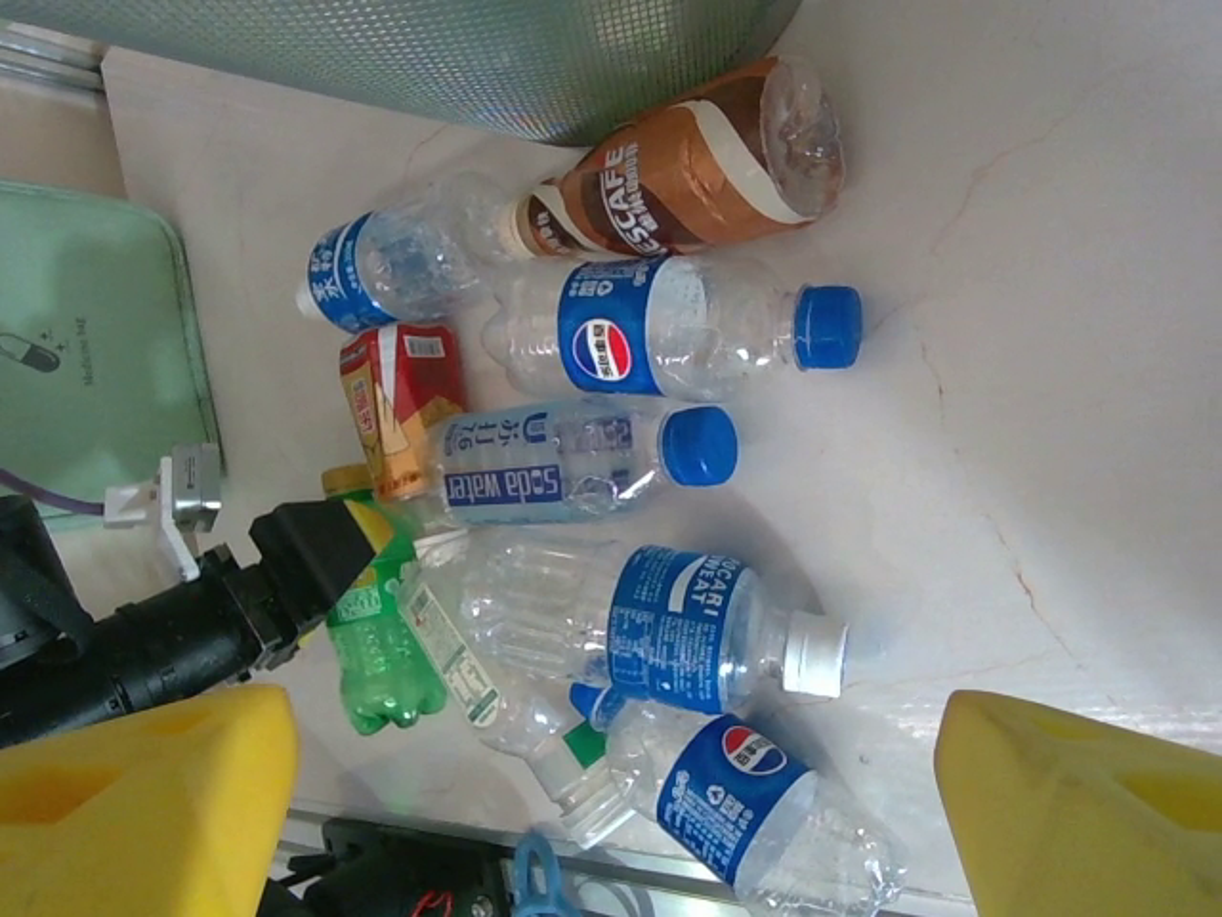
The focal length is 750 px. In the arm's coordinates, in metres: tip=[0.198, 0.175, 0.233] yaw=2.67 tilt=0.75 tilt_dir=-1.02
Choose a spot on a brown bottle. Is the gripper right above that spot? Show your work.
Brown bottle: pixel (688, 182)
Where the gripper would land: (1000, 503)
Offset right in the picture ~ -0.092 m
Offset up in the picture ~ 0.112 m
Picture right, in the arm's axes = (cos(yaw), sin(yaw)) = (cos(2.67), sin(2.67)) = (-0.891, 0.454)
Picture up, in the arm's axes = (-sin(yaw), cos(yaw)) = (-0.454, -0.891)
Move = offset right * picture right + offset up * picture up = -0.092 * (-0.891, 0.454) + 0.112 * (-0.454, -0.891) = (0.031, -0.142) m
New position = tip + move = (0.198, 0.175) + (0.031, -0.142) = (0.229, 0.033) m
Distance to move = sqrt(0.031**2 + (-0.142)**2) = 0.145 m
Lined up (within 0.02 m)? 0.145 >= 0.02, so no
